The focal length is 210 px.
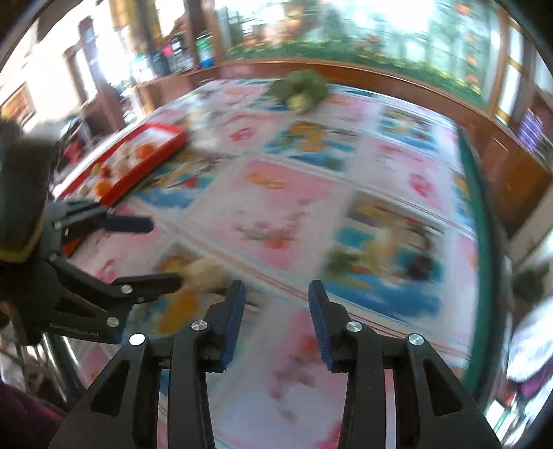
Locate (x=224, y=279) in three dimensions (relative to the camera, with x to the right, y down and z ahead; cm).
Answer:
(-4.4, 4.3, 17.9)

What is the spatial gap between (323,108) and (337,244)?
0.320 m

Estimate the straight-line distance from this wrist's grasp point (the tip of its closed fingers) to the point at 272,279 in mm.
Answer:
46

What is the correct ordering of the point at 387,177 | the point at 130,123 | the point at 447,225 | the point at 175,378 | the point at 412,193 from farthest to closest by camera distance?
the point at 130,123
the point at 387,177
the point at 412,193
the point at 447,225
the point at 175,378

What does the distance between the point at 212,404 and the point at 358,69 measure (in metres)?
1.292

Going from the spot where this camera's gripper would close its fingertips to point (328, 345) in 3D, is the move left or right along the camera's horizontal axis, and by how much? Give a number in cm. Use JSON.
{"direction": "right", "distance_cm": 1.9}

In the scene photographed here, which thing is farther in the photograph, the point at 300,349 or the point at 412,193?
the point at 412,193

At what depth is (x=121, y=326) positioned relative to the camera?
0.090 m

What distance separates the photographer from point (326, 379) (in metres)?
0.123

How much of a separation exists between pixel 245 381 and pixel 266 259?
0.106 m

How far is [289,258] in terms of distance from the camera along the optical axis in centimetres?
18.6

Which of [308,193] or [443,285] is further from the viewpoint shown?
[308,193]

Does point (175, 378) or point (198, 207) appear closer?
point (175, 378)

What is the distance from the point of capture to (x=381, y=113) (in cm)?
34.4

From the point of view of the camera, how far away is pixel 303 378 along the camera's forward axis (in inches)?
4.92

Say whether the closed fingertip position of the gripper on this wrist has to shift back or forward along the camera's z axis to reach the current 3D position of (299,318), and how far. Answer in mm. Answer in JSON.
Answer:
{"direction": "forward", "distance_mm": 24}

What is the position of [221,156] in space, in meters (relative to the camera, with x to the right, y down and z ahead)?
(-0.077, -0.107, 0.291)

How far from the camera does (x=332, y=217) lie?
20.8cm

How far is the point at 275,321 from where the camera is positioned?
154 millimetres

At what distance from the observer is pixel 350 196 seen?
0.733 ft

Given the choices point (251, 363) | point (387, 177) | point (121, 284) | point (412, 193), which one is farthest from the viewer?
point (387, 177)

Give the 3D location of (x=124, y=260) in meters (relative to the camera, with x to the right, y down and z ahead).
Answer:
(-0.172, 0.035, 0.198)

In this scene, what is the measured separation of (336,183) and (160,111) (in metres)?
0.548

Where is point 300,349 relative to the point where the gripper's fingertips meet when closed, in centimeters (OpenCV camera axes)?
(1.8, 5.1, 1.0)

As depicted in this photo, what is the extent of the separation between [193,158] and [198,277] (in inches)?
7.96

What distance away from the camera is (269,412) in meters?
0.110

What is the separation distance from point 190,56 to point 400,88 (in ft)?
4.925
